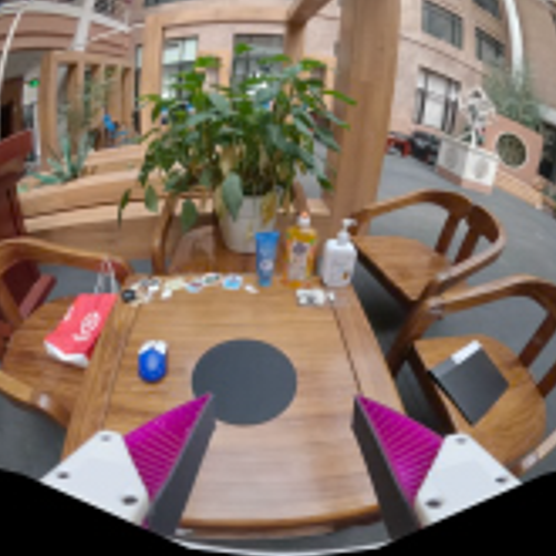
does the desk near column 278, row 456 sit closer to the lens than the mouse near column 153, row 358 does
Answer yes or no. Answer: Yes
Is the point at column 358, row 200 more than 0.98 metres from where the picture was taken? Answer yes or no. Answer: Yes
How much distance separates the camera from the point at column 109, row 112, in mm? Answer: The point at column 109, row 112 sits about 5297 millimetres away.
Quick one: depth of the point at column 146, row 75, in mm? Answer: Close to 3310 millimetres.
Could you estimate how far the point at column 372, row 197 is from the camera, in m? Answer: The point at column 372, row 197 sits about 1.830 metres away.
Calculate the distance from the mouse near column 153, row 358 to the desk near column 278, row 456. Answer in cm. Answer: They're about 30.8 centimetres apart.
